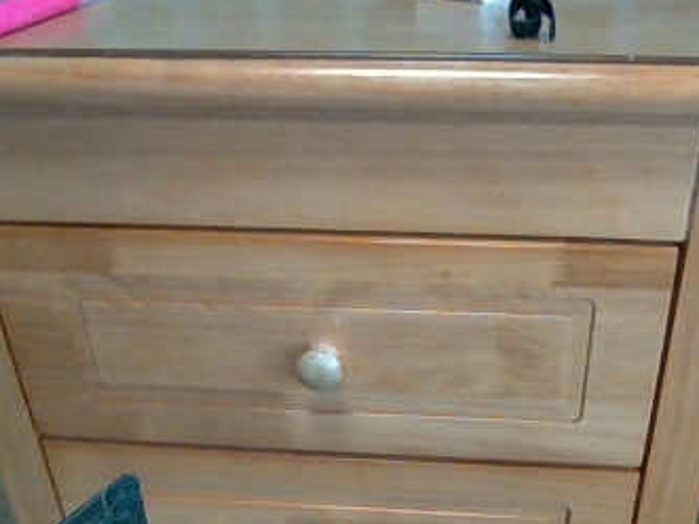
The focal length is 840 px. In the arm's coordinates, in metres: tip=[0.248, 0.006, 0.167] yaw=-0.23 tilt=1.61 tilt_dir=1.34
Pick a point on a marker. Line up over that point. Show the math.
Marker: at (30, 9)
Spot straight below the gripper: below the image
Offset right in the image ~ -0.210 m
Offset up in the image ~ 0.386 m
Image right, in the arm's axes = (cos(yaw), sin(yaw)) = (cos(-0.23), sin(-0.23)) = (0.974, -0.228)
Image up, in the arm's axes = (-sin(yaw), cos(yaw)) = (0.228, 0.974)
Move = offset right * image right + offset up * image up = -0.210 * (0.974, -0.228) + 0.386 * (0.228, 0.974) = (-0.117, 0.424) m
New position = tip + move = (0.248, 0.006) + (-0.117, 0.424) = (0.131, 0.430) m
Distance to move = sqrt((-0.117)**2 + 0.424**2) = 0.440 m
Lined up already (within 0.02 m)? 0.440 >= 0.02, so no
